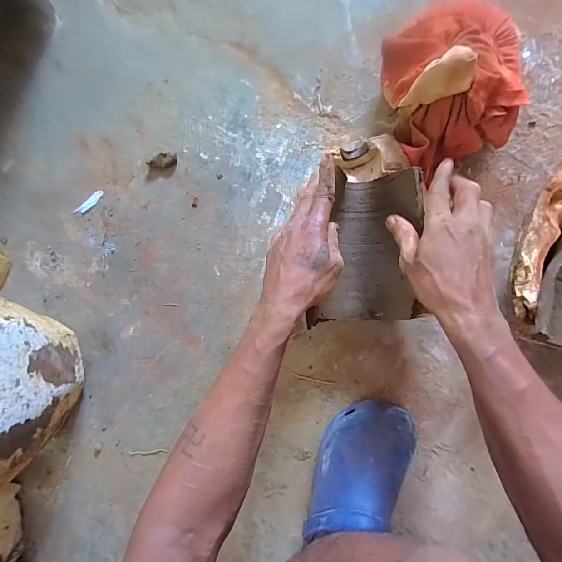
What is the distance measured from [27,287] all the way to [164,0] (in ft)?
1.707

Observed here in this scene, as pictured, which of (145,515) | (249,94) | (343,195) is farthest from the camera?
(249,94)

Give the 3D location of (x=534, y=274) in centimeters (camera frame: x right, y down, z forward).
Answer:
(28.2, -0.7, 38.6)

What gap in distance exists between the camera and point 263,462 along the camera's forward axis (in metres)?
0.524

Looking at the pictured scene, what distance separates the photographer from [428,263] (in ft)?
1.081

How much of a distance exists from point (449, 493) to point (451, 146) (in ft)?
1.517

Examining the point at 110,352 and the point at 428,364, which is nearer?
the point at 428,364

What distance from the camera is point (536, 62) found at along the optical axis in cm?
47.3

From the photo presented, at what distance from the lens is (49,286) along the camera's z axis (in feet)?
1.881

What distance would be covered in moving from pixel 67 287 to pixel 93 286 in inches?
1.83

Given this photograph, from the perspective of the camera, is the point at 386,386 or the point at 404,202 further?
the point at 386,386

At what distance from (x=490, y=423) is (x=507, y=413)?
0.063 ft

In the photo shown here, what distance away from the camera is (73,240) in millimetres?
568

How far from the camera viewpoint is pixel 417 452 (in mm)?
478

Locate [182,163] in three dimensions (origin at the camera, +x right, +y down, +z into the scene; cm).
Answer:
(-15.5, -18.6, 54.6)

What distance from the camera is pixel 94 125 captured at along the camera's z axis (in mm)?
569

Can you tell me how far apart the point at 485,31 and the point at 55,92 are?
25.13 inches

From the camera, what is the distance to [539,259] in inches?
15.47

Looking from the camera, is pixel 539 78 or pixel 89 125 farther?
pixel 89 125

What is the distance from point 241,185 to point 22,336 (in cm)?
35.5

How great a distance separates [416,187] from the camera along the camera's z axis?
15.18 inches

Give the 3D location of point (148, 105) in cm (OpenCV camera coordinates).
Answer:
(-21.5, -28.4, 56.2)

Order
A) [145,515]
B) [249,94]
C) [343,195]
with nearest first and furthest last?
[145,515] < [343,195] < [249,94]
